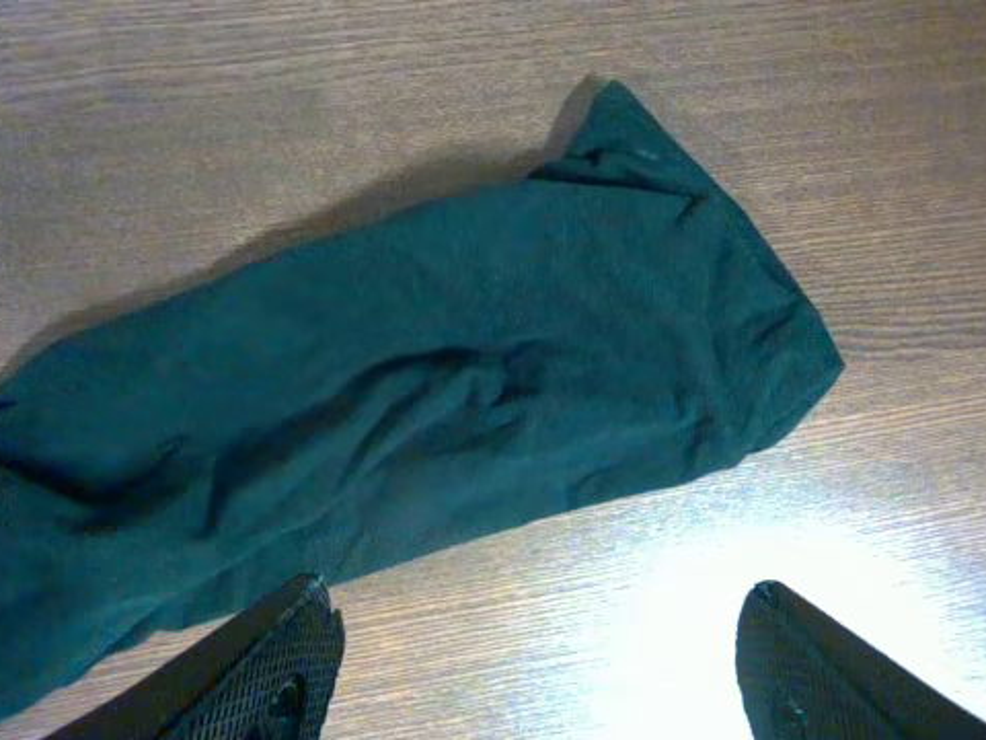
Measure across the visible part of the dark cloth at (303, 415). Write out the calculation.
Real size ≈ 13.7 cm
Opposite edges: (236, 271), (375, 569)
Size in the image = sqrt((375 - 236)^2 + (569 - 271)^2) = 329 px
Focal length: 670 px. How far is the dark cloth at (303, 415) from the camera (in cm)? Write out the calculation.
Distance from the camera = focal length * real size / size in the image = 670 * 13.7 / 329 = 27.9 cm
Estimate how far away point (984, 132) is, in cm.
33.7
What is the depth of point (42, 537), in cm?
23.6
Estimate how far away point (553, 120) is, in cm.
31.3
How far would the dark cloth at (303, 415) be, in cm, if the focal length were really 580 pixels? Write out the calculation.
Distance from the camera = focal length * real size / size in the image = 580 * 13.7 / 329 = 24.2 cm
